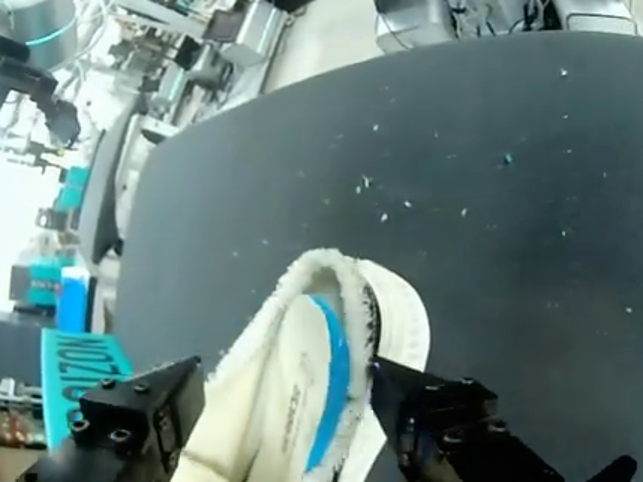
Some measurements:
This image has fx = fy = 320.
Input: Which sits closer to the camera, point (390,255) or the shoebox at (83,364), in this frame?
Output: point (390,255)
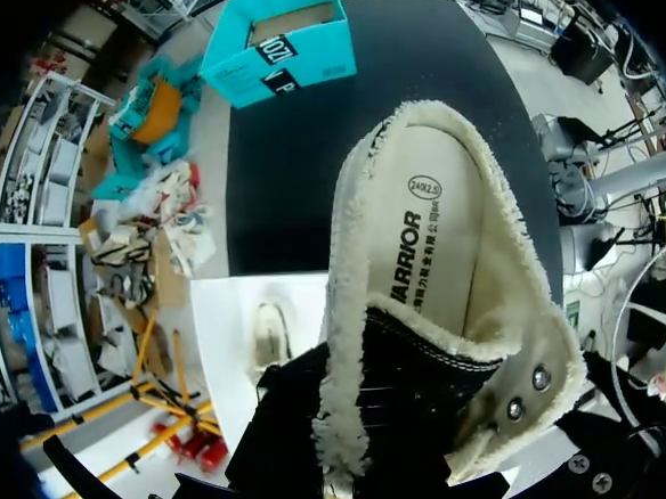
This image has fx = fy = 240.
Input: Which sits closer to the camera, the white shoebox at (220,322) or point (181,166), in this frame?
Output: white shoebox at (220,322)
